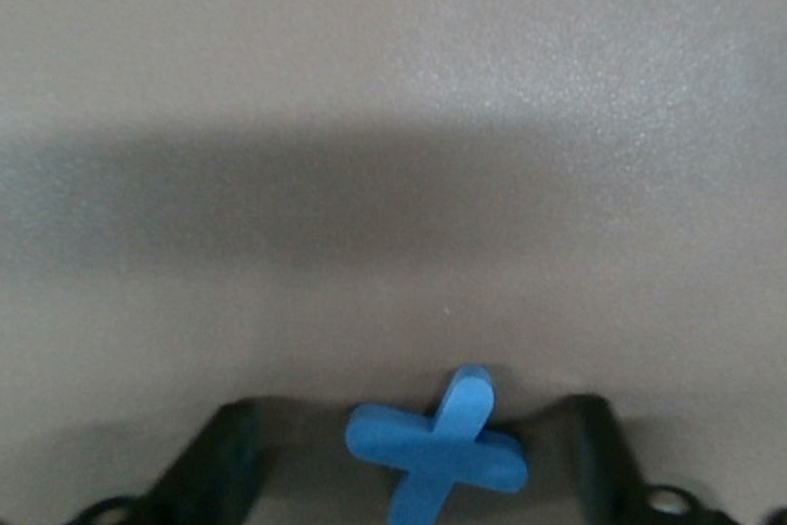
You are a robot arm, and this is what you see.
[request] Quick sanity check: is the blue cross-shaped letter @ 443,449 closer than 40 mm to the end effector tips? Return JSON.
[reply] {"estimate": true}
